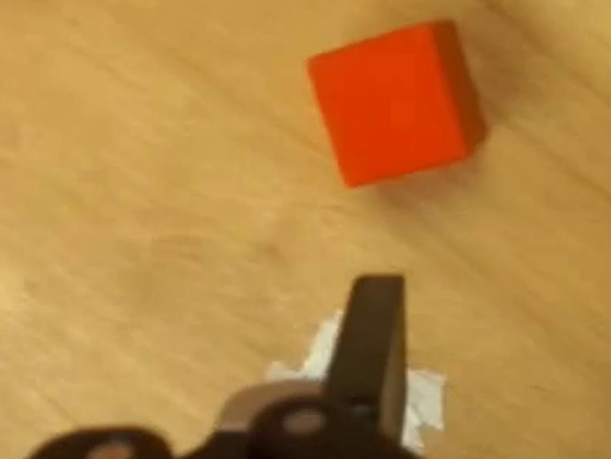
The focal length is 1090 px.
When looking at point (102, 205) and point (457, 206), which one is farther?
point (102, 205)

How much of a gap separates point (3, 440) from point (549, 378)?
164mm

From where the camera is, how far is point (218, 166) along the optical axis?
11.89 inches

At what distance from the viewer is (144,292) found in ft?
1.043

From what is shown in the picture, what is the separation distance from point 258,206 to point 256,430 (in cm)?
18.6

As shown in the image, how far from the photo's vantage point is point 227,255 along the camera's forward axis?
1.009ft

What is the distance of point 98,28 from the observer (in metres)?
0.304

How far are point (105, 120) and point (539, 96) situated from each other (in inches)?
4.70

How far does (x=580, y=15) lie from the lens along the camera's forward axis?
0.859 feet

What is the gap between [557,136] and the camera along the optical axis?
0.889ft

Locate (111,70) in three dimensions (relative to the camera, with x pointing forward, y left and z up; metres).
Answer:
(0.305, 0.051, 0.043)

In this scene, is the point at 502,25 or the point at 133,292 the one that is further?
the point at 133,292

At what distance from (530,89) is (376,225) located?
56mm

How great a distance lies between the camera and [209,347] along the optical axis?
0.316 metres

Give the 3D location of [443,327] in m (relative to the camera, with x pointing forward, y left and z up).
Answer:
(0.293, -0.037, -0.027)

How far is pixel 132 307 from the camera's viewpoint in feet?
1.051

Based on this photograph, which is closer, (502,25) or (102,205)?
(502,25)
